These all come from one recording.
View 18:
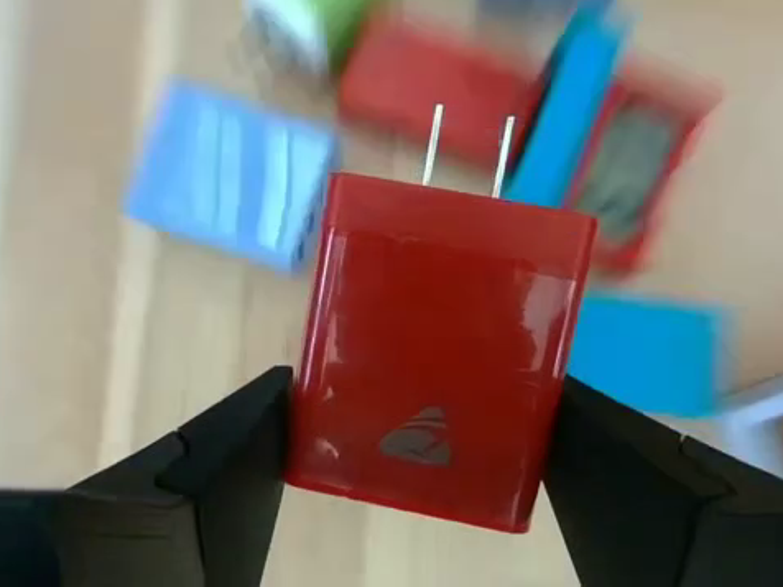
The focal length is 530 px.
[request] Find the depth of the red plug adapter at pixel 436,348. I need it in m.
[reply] 0.090 m
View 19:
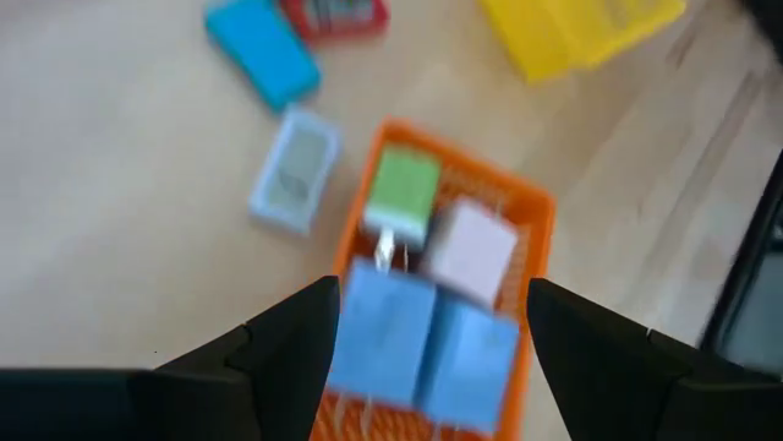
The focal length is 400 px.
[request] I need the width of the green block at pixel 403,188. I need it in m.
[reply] 0.031 m
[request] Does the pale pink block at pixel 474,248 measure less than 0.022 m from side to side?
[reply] no
